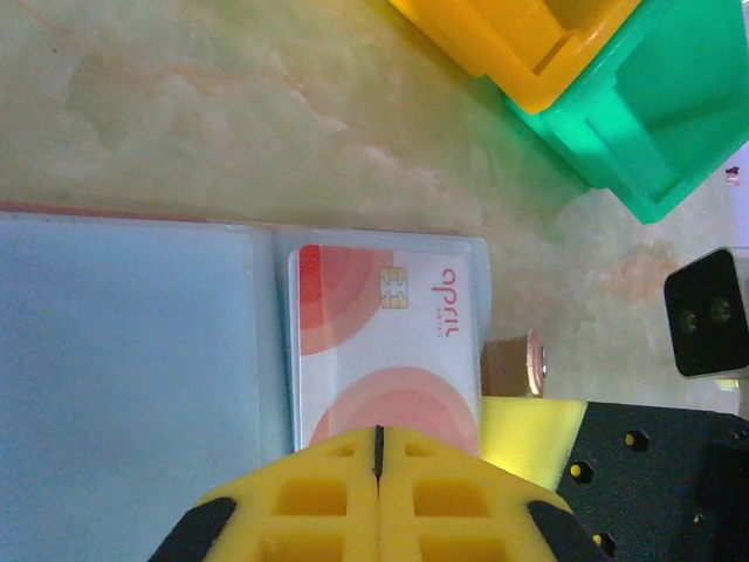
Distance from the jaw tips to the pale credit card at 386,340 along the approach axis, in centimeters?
3.2 cm from the fingertips.

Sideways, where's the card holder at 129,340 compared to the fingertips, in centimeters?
I'd say 4.8 cm left.

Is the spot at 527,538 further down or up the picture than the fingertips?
In the picture, the spot at 527,538 appears further down.

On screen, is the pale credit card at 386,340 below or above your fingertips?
The pale credit card at 386,340 appears above the fingertips in the photo.

